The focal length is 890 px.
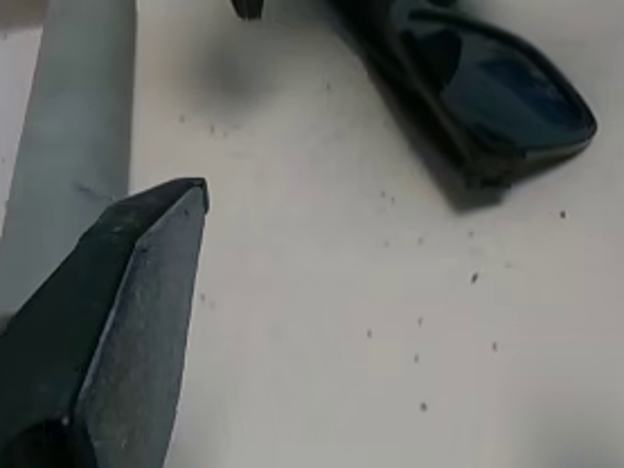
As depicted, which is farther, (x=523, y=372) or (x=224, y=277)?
(x=224, y=277)

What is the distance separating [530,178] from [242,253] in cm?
7.3

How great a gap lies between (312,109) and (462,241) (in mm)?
66

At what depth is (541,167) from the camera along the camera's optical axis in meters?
0.219

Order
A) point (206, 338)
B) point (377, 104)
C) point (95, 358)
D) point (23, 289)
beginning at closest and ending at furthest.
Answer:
point (95, 358) → point (23, 289) → point (206, 338) → point (377, 104)

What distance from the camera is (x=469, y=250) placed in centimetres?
20.3

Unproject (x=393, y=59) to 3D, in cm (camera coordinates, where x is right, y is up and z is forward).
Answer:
(2.3, 4.9, 24.3)

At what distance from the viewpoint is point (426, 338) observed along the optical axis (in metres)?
0.187

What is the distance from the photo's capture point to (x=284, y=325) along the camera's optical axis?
194 millimetres

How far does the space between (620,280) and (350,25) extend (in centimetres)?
12.0

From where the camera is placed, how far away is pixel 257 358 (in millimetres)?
189

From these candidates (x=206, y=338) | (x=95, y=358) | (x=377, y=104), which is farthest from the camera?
(x=377, y=104)

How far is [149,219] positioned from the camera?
106 millimetres

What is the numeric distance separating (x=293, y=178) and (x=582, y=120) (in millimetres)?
76

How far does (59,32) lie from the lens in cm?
23.9

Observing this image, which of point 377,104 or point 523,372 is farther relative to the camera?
point 377,104

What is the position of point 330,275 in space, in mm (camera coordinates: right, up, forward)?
(4, -9, 202)

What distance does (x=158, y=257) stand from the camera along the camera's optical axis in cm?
10.5

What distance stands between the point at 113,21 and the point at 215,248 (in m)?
0.081

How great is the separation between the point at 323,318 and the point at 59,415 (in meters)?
0.118

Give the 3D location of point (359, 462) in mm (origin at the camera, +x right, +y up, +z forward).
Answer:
(9, -42, 169)

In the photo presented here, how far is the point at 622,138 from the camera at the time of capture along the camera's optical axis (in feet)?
0.735
